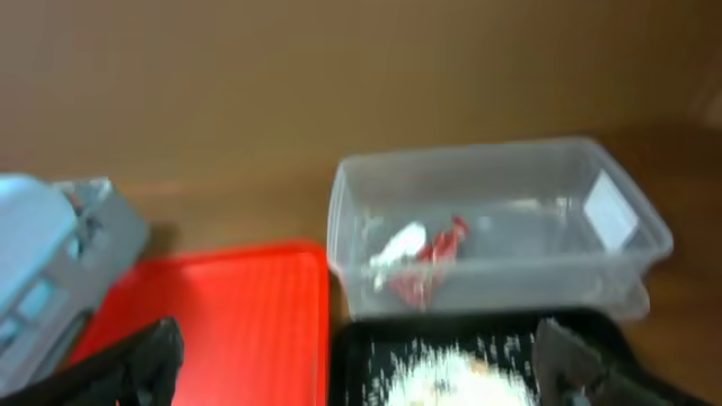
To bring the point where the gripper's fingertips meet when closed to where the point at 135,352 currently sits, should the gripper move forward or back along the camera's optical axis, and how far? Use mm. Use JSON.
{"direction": "back", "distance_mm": 20}

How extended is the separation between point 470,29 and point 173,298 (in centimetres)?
54.4

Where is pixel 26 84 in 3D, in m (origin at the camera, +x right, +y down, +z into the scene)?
(-0.518, -0.185, 0.568)

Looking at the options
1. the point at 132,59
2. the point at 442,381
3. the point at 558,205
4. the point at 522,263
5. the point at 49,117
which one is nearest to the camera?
the point at 522,263

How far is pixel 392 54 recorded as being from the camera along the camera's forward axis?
21.11 inches

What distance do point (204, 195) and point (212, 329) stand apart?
10.90 inches

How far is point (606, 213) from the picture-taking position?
406 millimetres

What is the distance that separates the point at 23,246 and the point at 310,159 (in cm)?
40.6

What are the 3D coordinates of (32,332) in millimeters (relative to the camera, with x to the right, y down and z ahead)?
(-354, 142, 395)

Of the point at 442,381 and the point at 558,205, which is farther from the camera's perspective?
the point at 558,205

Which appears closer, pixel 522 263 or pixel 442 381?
pixel 522 263

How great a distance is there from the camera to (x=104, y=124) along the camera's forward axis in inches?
24.22

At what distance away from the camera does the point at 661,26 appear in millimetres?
504

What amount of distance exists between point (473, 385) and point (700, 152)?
0.512 m

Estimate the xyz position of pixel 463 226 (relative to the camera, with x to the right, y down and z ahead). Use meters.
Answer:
(0.141, 0.032, 0.487)

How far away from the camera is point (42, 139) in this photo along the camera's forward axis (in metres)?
0.635

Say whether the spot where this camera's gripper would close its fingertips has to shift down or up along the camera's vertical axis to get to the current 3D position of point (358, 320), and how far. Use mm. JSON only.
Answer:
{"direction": "down", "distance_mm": 88}

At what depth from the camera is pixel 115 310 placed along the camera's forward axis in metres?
0.471

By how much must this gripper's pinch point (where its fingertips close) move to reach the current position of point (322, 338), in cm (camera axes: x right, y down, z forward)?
(-3.8, 11.5, 30.4)

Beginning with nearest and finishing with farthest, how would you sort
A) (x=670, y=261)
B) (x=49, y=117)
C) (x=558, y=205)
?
(x=670, y=261) < (x=558, y=205) < (x=49, y=117)

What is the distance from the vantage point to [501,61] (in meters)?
0.541

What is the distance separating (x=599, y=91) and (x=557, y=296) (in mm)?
379

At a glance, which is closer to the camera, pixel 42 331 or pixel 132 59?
pixel 42 331

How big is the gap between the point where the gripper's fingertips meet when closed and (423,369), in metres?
0.308

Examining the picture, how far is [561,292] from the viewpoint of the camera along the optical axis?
37.0 centimetres

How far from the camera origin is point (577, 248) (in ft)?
1.451

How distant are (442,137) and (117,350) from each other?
0.606m
